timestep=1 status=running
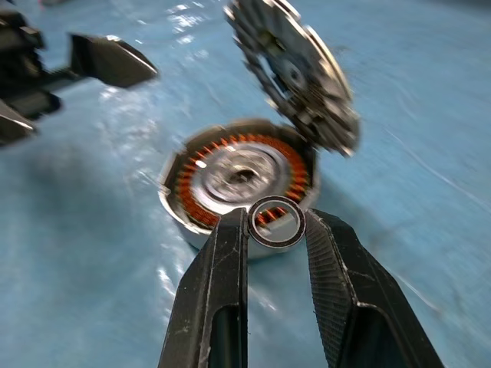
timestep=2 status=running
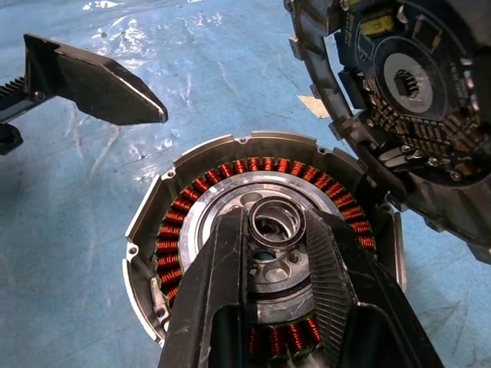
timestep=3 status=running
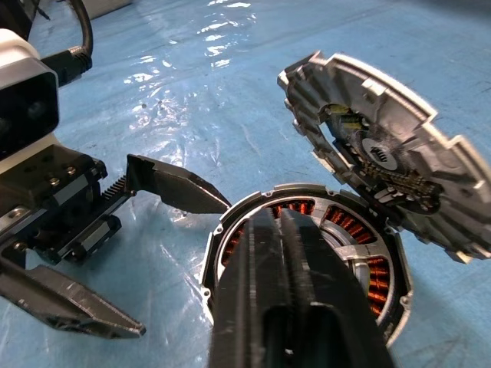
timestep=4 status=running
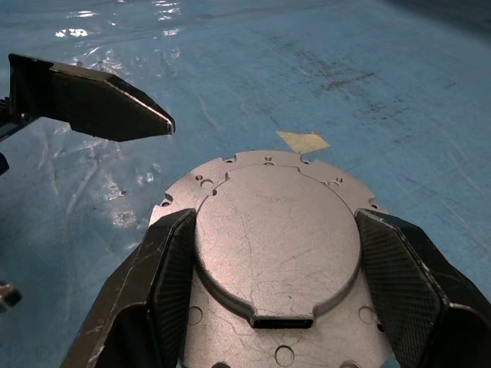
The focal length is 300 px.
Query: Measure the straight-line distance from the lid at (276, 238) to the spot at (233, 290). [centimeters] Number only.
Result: 2.2
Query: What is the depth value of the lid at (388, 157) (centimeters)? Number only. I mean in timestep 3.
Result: 10.0
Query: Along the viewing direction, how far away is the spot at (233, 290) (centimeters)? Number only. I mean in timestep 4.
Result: 8.2
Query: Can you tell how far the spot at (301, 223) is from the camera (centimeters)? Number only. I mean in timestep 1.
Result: 10.1
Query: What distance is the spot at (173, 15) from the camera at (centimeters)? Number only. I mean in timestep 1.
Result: 49.4
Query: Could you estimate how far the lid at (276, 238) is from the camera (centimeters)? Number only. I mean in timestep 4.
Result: 9.5
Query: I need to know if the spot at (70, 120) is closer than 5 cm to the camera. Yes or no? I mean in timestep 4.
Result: no
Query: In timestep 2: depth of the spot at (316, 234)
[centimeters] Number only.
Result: 8.9
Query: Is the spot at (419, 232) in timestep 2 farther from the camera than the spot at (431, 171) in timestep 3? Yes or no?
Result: yes
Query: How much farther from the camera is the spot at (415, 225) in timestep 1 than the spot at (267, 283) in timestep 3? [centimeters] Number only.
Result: 10.9
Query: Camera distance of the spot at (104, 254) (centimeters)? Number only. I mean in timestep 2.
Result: 14.0
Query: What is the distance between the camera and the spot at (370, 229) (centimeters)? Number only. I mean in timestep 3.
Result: 13.8
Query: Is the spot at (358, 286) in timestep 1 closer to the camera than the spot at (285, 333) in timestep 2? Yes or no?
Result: yes
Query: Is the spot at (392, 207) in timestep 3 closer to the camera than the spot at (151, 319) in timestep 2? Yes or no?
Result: no
